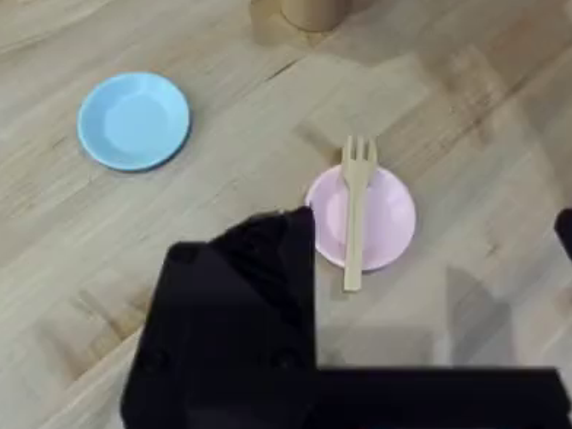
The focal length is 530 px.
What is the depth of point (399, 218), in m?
0.378
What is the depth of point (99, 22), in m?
0.425
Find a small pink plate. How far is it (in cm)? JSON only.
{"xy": [390, 206], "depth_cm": 38.1}
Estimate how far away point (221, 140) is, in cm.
39.7
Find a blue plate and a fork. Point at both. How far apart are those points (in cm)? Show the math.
Blue plate: pixel (134, 116), depth ~ 39.5 cm
Fork: pixel (358, 155), depth ~ 38.5 cm
Offset across the image ~ 16.8 cm
Depth offset = 39.5 - 38.5 = 1.0 cm
Total distance = sqrt(offset across the image**2 + depth offset**2) = sqrt(16.8**2 + 1.0**2) = 16.8 cm
